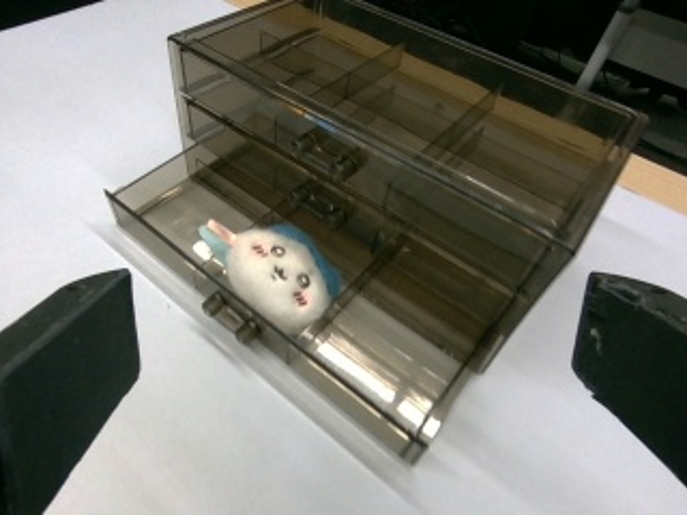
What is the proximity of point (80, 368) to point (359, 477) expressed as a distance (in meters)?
0.18

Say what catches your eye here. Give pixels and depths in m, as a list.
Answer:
- open drawer [288,331]: 0.238 m

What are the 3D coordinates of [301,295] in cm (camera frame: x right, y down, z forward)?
(-2.2, 1.9, 24.0)

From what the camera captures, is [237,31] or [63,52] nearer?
[237,31]

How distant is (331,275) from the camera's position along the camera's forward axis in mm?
260

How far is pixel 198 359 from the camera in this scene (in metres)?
0.24

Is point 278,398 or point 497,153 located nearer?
point 278,398

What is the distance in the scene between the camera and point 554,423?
0.807 ft

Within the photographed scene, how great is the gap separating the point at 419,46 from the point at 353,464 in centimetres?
25.5

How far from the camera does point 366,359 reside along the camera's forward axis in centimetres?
25.4

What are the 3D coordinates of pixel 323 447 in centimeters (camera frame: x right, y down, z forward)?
(-1.0, 9.1, 22.3)

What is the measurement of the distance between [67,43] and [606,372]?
520 millimetres

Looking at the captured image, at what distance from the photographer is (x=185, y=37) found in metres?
0.26

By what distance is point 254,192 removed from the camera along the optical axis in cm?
30.7

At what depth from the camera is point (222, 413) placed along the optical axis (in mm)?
226

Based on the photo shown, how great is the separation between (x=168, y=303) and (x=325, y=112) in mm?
138

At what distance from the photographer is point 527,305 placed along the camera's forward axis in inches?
8.25

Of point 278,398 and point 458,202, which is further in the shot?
point 278,398
